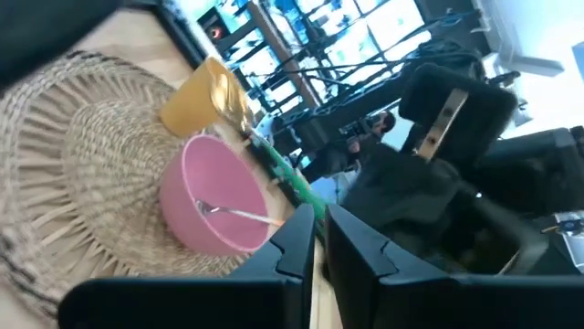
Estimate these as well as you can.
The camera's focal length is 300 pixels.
The distance from the fingertips to the pink bowl at (207,176) is 32 cm.
